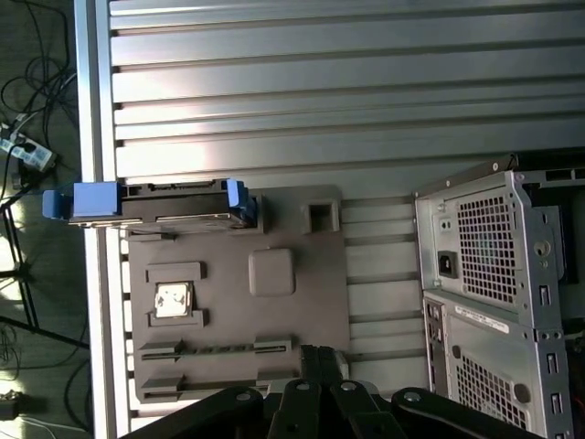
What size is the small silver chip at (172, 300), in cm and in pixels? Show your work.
Real size ~ 3.5 cm
Edges: (154, 300), (190, 300)
Size in pixels = 190 - 154 = 36 px
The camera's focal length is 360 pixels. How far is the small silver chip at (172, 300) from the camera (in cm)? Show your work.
Depth = focal length * real size / size in pixels = 360 * 3.5 / 36 = 35.0 cm
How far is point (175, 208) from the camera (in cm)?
22.2
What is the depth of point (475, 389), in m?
0.272
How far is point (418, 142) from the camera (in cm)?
38.2
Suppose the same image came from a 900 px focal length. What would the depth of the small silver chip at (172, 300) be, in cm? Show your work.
Depth = focal length * real size / size in pixels = 900 * 3.5 / 36 = 87.5 cm
